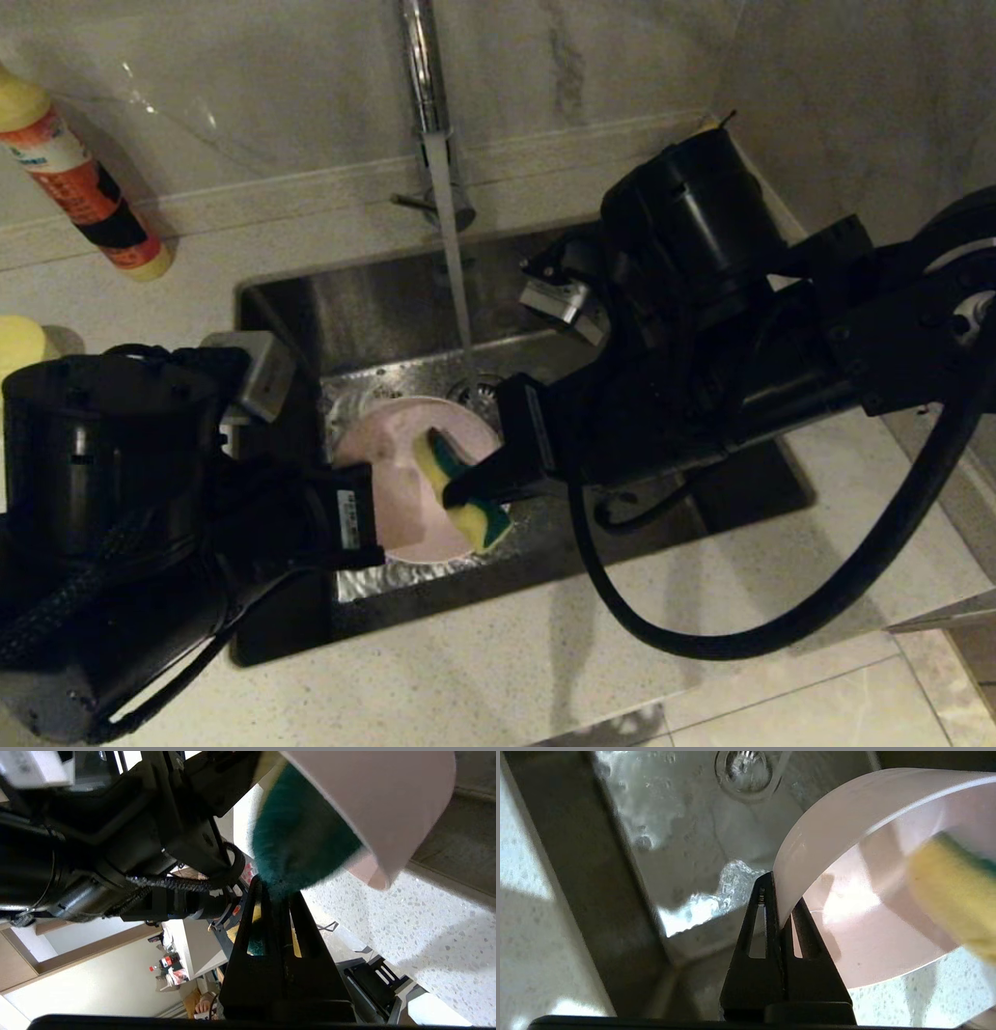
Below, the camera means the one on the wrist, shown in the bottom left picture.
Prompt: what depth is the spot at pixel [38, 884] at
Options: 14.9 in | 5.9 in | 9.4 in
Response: 5.9 in

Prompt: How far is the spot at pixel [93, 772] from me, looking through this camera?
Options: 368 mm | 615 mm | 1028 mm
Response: 1028 mm

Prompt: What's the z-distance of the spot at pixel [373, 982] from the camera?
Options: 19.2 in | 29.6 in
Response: 29.6 in

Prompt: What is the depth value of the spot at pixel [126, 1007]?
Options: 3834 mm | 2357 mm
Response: 3834 mm

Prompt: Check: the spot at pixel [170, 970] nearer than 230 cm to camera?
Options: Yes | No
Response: Yes

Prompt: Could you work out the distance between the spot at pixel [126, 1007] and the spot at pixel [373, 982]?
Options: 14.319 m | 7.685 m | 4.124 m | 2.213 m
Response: 4.124 m

